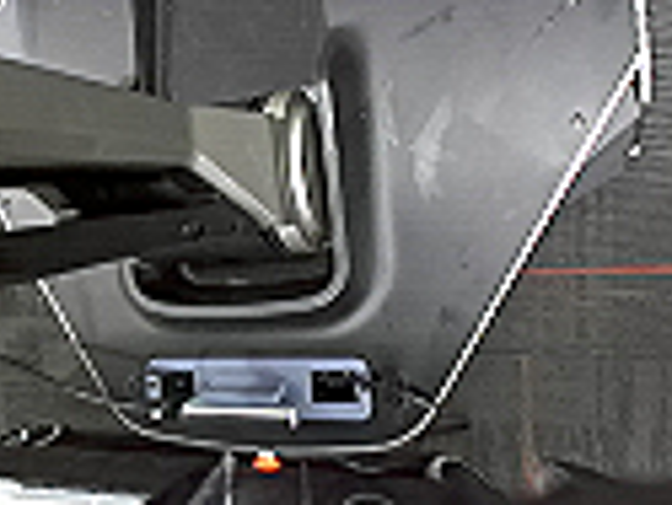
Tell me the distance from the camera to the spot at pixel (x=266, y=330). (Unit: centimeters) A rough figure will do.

42 cm from the camera.

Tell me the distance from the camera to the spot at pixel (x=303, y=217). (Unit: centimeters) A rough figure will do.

34 cm from the camera.

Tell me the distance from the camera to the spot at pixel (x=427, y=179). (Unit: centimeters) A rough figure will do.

38 cm from the camera.

